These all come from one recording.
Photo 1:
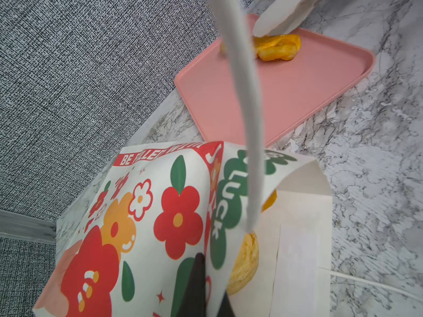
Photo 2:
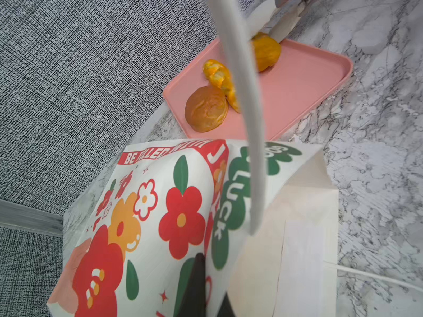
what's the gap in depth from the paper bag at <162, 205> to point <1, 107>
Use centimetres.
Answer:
25.0 cm, approximately.
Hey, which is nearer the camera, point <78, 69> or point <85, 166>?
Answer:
Point <78, 69>, it seems.
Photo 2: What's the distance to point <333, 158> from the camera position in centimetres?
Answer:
Roughly 23.3 cm.
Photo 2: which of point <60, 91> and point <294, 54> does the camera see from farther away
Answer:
Point <60, 91>.
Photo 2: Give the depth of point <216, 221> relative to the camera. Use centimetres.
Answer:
Its depth is about 7.6 cm.
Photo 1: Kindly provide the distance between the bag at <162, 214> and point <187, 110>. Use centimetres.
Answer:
That's roughly 32.7 cm.
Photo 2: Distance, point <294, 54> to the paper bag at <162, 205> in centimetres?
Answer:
My estimate is 36.6 cm.
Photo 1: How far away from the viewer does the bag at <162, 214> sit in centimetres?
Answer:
Its depth is about 14.9 cm.
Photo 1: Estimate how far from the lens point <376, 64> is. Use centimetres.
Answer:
About 26.8 cm from the camera.
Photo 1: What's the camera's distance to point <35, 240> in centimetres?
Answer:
That's 48.3 cm.
